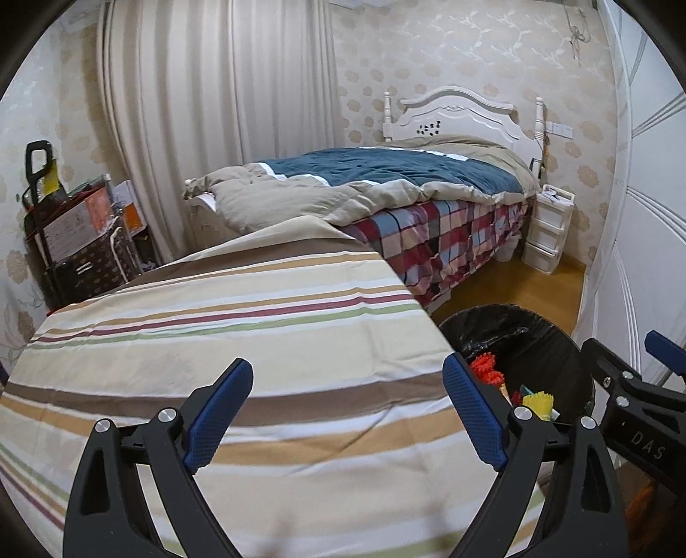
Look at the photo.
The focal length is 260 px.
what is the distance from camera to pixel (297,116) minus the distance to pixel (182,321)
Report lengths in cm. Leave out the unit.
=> 165.7
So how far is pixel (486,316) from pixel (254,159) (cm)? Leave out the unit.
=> 208.1
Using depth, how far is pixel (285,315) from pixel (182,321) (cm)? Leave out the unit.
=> 14.5
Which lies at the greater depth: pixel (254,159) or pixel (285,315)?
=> pixel (254,159)
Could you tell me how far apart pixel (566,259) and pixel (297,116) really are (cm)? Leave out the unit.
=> 258.5
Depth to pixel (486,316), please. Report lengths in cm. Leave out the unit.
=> 39.9
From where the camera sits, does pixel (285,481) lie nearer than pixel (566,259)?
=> Yes.
